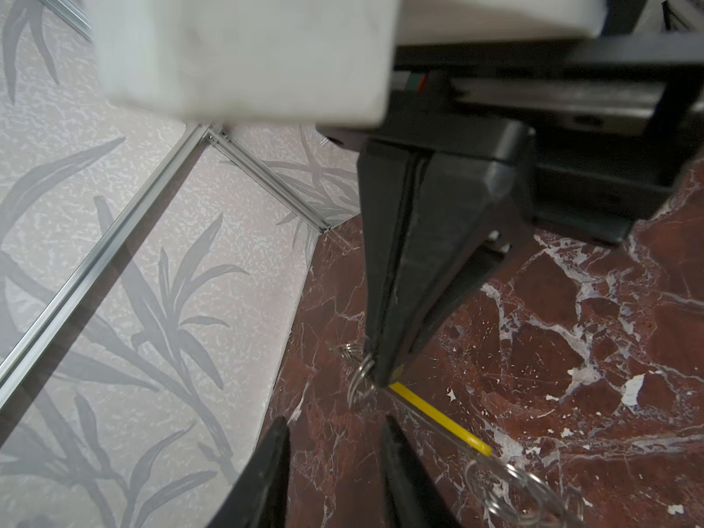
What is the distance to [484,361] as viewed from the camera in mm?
353

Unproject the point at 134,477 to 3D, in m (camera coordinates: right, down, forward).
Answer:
(-0.347, 0.318, 0.453)

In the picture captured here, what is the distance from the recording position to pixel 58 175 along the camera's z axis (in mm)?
479

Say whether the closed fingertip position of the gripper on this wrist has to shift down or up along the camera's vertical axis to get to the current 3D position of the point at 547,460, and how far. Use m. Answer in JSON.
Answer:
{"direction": "down", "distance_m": 0.112}

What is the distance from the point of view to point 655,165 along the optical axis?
0.07 meters

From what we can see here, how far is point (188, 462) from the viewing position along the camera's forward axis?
1.671 ft

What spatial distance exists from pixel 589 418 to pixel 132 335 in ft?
2.08

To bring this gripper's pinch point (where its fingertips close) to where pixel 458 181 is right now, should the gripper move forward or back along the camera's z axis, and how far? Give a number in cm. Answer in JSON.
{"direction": "back", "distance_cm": 1.7}

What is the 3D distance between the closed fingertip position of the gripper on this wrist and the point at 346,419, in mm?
390

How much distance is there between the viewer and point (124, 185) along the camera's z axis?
1.802ft

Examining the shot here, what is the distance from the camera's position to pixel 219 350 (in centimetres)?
60.0

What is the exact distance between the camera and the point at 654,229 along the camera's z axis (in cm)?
30.8

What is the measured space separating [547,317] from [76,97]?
0.83 meters

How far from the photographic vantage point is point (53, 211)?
46.1cm

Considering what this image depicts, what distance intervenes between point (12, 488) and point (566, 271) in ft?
2.41

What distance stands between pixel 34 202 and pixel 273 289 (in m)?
0.45

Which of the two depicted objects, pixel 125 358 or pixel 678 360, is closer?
pixel 678 360

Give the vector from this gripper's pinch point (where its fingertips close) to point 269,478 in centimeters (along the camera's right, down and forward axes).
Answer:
(-1.3, -0.4, -2.6)

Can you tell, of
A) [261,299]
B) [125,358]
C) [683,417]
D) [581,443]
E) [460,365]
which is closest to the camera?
[683,417]

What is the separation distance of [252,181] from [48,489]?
646mm

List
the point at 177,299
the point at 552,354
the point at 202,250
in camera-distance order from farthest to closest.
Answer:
the point at 202,250
the point at 177,299
the point at 552,354

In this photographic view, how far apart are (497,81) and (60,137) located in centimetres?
71.1

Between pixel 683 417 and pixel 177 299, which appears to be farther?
pixel 177 299

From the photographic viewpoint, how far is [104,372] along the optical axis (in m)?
0.46

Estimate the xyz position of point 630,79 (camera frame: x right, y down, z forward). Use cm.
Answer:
(5.8, -3.6, 6.5)

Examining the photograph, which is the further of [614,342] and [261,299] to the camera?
[261,299]

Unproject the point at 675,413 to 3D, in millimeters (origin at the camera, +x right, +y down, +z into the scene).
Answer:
(244, 106, 239)
